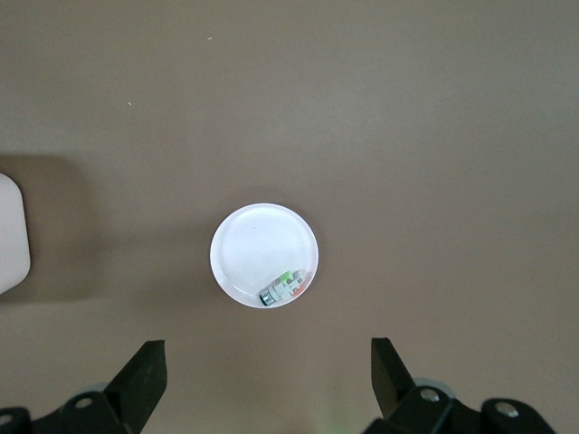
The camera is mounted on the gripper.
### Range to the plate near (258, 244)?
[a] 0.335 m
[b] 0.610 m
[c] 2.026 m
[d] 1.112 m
b

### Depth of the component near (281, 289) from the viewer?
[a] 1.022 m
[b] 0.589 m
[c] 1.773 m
b

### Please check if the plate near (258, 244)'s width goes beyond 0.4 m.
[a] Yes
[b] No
b

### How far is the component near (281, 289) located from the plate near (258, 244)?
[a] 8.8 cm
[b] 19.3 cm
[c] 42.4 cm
a

